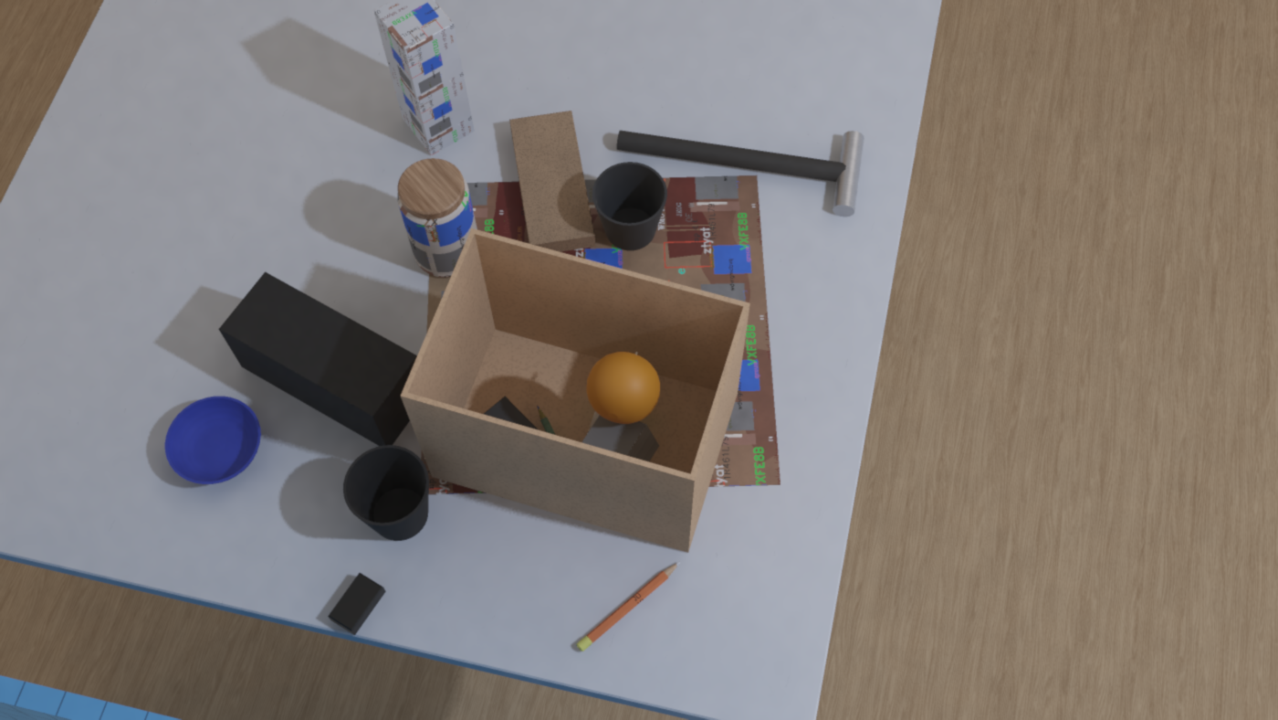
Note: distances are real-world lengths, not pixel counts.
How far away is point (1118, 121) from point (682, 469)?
162.7 cm

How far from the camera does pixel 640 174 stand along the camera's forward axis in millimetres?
1650

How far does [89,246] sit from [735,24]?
0.866 m

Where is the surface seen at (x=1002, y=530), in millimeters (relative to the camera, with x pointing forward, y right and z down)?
(2392, 629, 294)

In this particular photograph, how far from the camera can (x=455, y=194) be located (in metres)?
1.545

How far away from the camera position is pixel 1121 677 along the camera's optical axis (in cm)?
228.0

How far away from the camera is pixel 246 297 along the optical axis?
5.060 feet

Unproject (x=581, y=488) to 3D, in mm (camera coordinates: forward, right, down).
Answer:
(1433, -60, 133)

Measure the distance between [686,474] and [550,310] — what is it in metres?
0.311

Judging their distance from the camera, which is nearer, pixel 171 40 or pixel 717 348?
pixel 717 348

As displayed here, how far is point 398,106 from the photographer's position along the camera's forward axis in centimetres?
177.6

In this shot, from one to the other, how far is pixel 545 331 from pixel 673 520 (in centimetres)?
29.2

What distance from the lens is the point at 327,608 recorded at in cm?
148.9

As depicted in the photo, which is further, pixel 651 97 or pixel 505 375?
pixel 651 97

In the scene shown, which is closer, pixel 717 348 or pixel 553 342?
pixel 717 348

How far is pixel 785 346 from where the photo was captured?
162.3cm

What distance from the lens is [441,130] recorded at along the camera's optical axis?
67.44 inches
